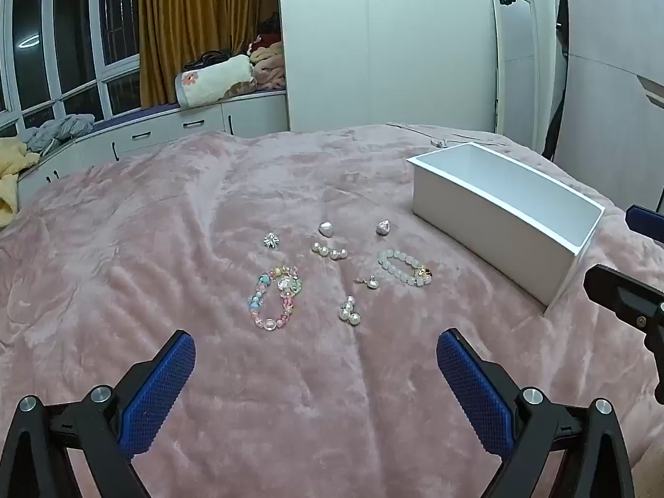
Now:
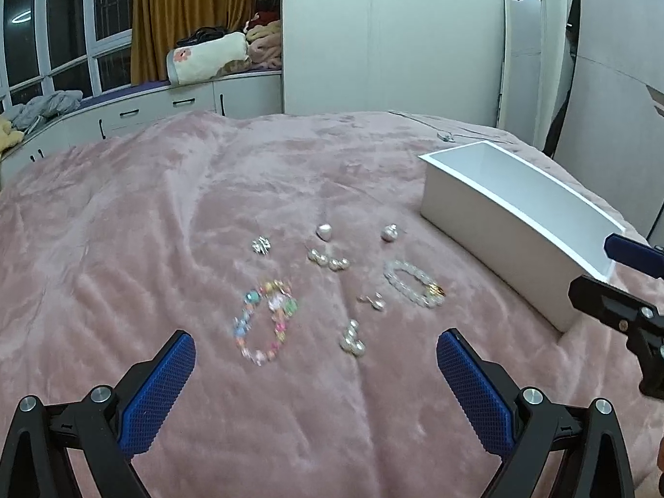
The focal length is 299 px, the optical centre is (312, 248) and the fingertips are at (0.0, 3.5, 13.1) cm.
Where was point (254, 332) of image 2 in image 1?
[266, 306]
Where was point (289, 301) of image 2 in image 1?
[295, 281]
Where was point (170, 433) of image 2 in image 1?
[191, 392]
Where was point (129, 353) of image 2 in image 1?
[158, 329]
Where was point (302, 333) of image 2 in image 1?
[306, 308]
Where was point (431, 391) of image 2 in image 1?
[420, 354]
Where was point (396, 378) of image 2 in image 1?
[389, 343]
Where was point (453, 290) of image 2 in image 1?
[440, 271]
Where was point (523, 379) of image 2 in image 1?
[510, 349]
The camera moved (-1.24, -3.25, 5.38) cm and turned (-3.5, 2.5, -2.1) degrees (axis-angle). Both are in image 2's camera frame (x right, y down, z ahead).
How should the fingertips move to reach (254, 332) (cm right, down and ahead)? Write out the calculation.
In image 1: (266, 306)
Lens distortion: small
With the camera's turn undone = (266, 306) rotated by (3.5, -2.5, 2.1) degrees = (251, 286)
Parallax in y = 286 - 332 = -46 px
Pixels from centre = 286 - 248 = 38 px
Depth = (focal length × move down - pixels from centre × move ahead) / parallax = (299 × (-3.25) - 38 × 5.38) / (-46) = (-971.75 - 204.44) / (-46) = -1176.19 / (-46) = 25.6 cm
Right of the camera ≈ -5.2 cm
Down from the camera ≈ 7.4 cm
Offset = (right, down, depth) - fingertips = (-5.2, 7.4, 25.6) - (0.0, 3.5, 13.1) = (-5.2, 3.9, 12.5) cm
Between the fingers? no
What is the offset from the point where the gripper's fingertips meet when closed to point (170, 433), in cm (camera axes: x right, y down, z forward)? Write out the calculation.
In image 1: (191, 392)
Lens distortion: too large to triangulate
Depth by eye ≈ 17.5 cm
Right of the camera ≈ -10.7 cm
Down from the camera ≈ 13.9 cm
Offset = (right, down, depth) - fingertips = (-10.7, 13.9, 17.5) - (0.0, 3.5, 13.1) = (-10.7, 10.4, 4.4) cm
Between the fingers? no
